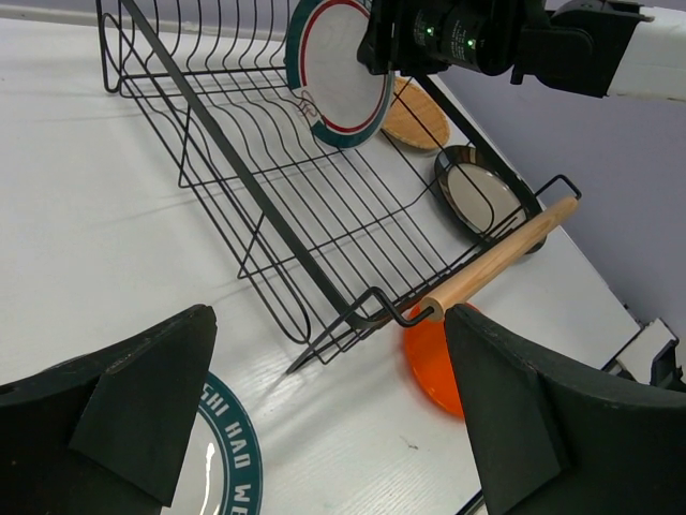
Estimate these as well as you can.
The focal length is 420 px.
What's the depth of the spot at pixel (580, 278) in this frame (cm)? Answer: The spot at pixel (580, 278) sits about 71.0 centimeters away.
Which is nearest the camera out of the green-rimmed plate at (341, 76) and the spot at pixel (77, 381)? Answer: Looks like the spot at pixel (77, 381).
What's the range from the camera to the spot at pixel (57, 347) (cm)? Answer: Looks like 32.7 centimeters.
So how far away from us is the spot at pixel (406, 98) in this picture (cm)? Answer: The camera is 73.8 centimeters from the spot at pixel (406, 98).
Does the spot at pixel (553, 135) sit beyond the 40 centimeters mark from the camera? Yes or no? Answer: Yes
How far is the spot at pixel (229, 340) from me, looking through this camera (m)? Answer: About 0.391 meters.
